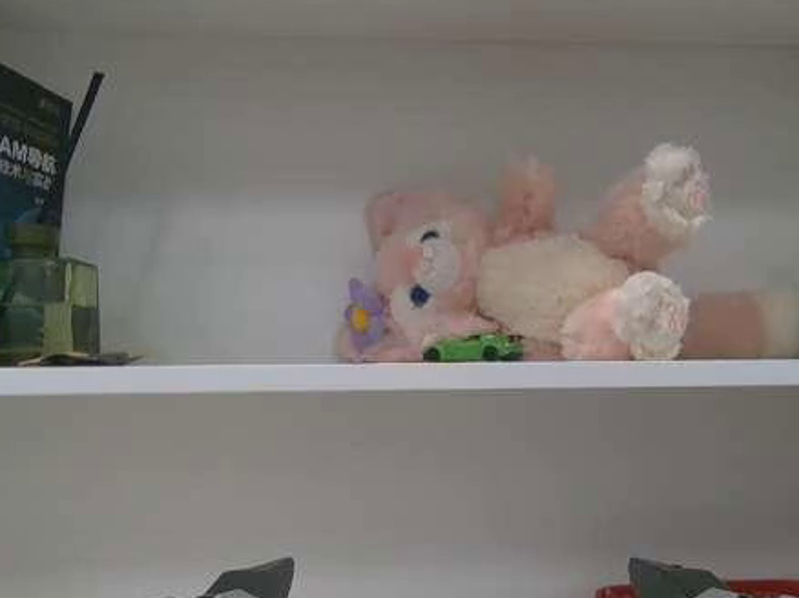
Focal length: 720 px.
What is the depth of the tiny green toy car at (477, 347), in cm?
57.3
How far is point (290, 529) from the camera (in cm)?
72.4
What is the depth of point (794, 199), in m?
0.740
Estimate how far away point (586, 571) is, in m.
0.747
